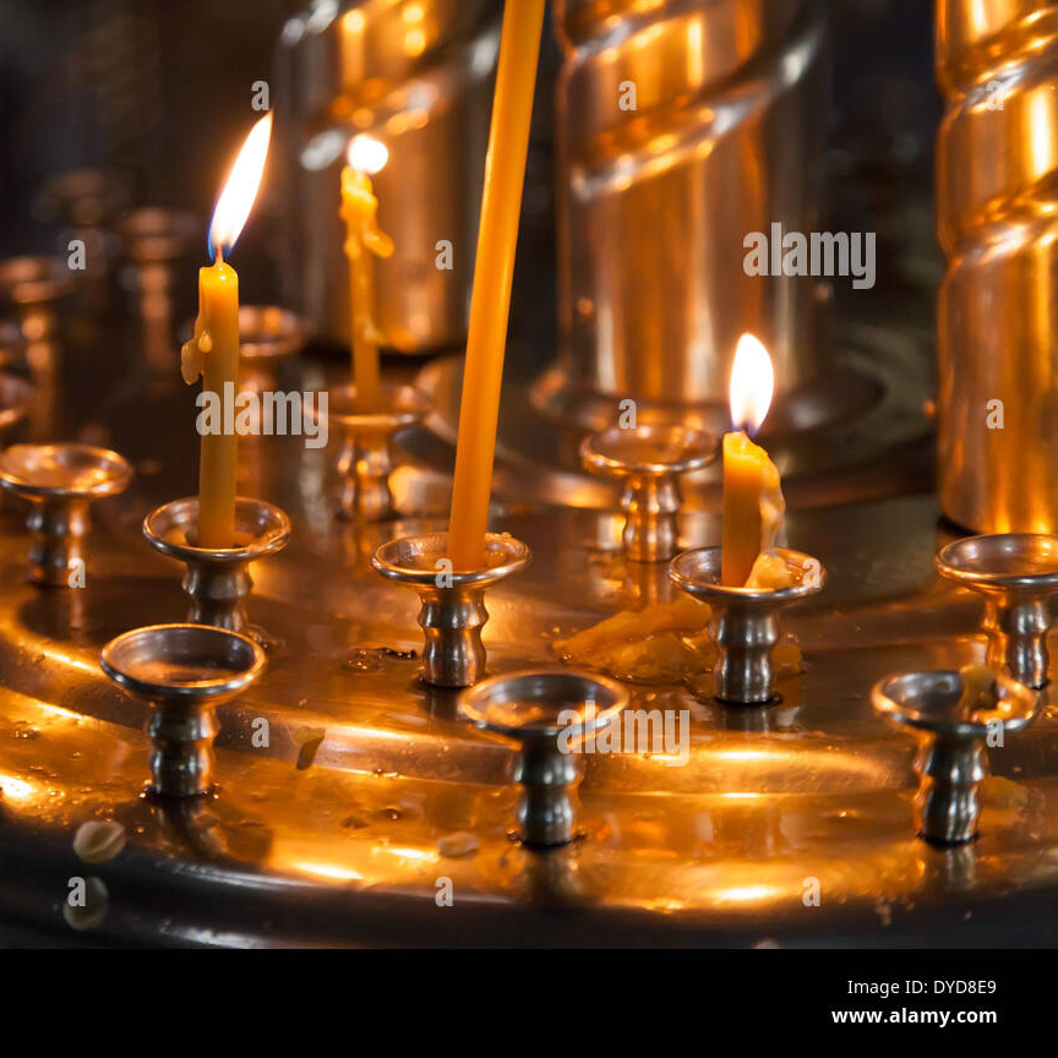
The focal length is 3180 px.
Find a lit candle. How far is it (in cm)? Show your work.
Position in the image: (221, 341)
Edges: (208, 547), (262, 116)
Size in the image = √((262 − 208)² + (547 − 116)²) = 434 px
True size ≈ 8.1 cm
Distance = focal length × true size / size in the image = 3180 × 8.1 / 434 = 59.4 cm
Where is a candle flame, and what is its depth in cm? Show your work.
Position in the image: (240, 189)
Edges: (214, 256), (268, 113)
Size in the image = √((268 − 214)² + (256 − 113)²) = 153 px
True size ≈ 2.9 cm
Distance = focal length × true size / size in the image = 3180 × 2.9 / 153 = 60.3 cm
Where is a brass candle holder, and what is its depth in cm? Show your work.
Position in the image: (543, 739)
Edges: (543, 670), (550, 845)
Size in the image = √((550 − 543)² + (845 − 670)²) = 175 px
True size ≈ 3.0 cm
Distance = focal length × true size / size in the image = 3180 × 3.0 / 175 = 54.5 cm
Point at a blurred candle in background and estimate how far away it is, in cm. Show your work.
Position in the image: (363, 256)
Edges: (363, 135), (366, 405)
Size in the image = √((366 − 363)² + (405 − 135)²) = 270 px
True size ≈ 5.8 cm
Distance = focal length × true size / size in the image = 3180 × 5.8 / 270 = 68.3 cm
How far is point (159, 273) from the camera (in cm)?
87.4
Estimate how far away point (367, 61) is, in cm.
77.9
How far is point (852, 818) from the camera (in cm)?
54.3
